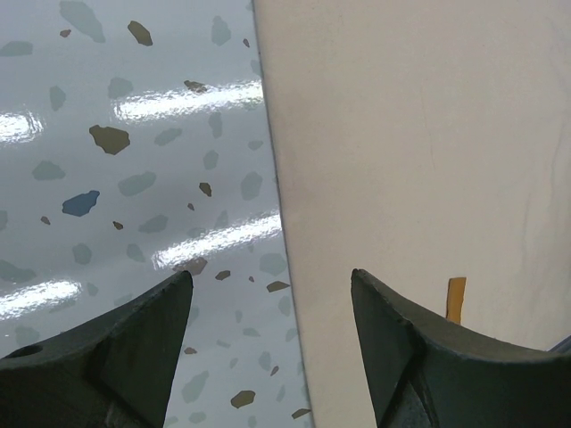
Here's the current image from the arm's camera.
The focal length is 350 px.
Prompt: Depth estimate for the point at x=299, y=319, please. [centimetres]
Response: Approximately 26.4 cm.

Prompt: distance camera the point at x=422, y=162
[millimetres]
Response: Approximately 291 mm.

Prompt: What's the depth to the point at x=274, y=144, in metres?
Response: Approximately 0.228 m.

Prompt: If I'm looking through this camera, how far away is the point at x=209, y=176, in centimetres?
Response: Approximately 21.5 cm.

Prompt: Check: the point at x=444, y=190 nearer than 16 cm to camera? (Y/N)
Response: N.

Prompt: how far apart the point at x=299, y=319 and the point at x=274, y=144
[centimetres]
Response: Approximately 13.2 cm.

